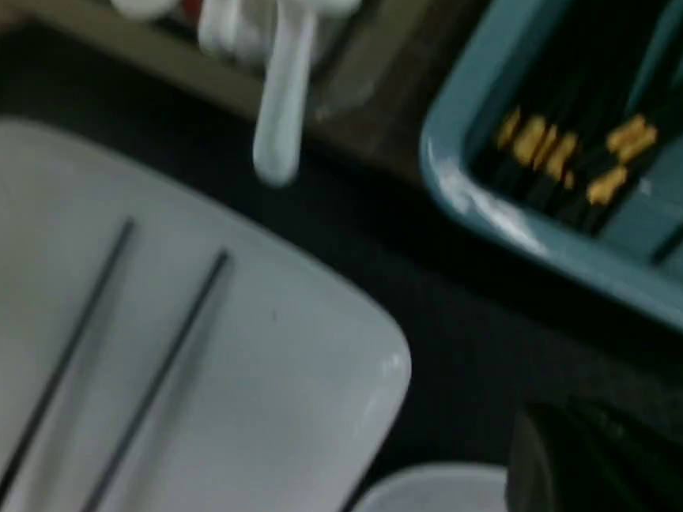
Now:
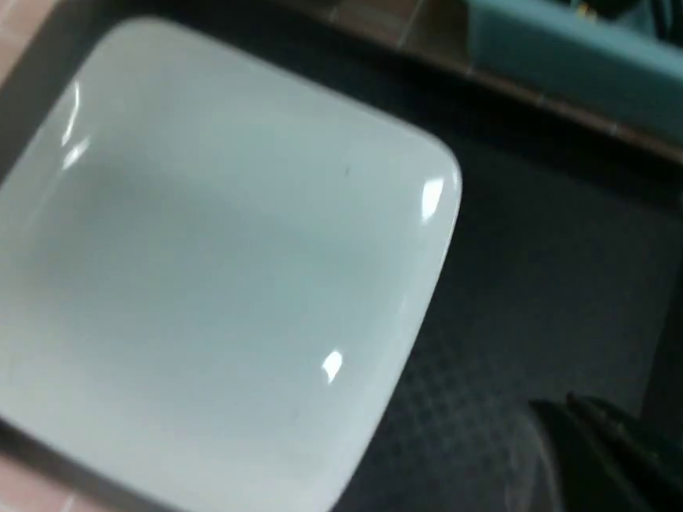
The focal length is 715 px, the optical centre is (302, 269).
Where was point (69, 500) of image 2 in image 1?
out of view
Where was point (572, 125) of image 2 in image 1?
hidden
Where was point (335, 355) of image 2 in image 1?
out of view
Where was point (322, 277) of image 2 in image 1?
[235, 473]
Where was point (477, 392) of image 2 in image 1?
out of view
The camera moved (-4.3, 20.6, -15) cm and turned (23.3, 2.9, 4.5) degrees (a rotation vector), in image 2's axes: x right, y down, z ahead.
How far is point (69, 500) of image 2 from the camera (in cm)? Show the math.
Same point in image 1: out of view, so can't triangulate
Depth ≈ 36.7 cm
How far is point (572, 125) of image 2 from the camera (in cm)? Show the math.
Same point in image 1: hidden, so can't triangulate
Depth ≈ 44.6 cm
